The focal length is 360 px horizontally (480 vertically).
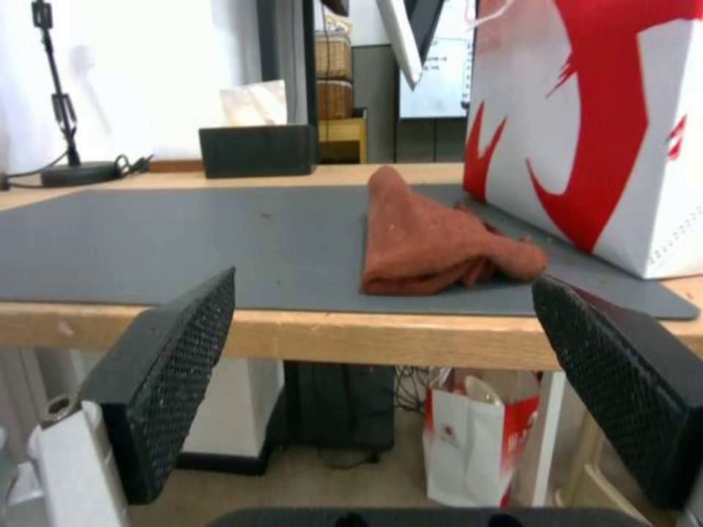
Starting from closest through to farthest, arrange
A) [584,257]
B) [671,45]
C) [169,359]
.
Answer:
[169,359] → [671,45] → [584,257]

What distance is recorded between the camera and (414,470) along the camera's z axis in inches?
46.75

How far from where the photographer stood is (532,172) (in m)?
0.363

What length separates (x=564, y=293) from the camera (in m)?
0.104

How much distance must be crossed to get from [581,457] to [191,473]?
124.3cm

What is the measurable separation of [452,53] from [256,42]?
171.2cm

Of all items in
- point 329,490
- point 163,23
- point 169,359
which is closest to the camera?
point 169,359

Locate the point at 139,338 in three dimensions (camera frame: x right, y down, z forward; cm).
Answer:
(-5.1, 1.2, 8.4)

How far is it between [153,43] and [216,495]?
1014 millimetres

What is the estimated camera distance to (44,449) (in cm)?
6.1

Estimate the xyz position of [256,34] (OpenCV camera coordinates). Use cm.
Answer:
(-28.2, -51.8, 103.4)

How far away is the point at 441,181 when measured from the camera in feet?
2.143

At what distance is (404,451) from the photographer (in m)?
1.246

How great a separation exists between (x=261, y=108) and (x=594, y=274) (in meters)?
0.656

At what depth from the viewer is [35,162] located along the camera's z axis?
3.182ft

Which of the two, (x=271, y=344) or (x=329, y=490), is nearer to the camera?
(x=271, y=344)

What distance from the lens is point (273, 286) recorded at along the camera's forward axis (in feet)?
0.926

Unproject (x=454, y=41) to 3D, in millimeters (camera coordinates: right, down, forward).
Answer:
(664, -1131, 2326)

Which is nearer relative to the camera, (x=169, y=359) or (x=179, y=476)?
(x=169, y=359)

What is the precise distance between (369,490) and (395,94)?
7.271 ft

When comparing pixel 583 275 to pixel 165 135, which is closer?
pixel 583 275

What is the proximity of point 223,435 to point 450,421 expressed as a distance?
735 mm

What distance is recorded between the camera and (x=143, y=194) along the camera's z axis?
0.646 m
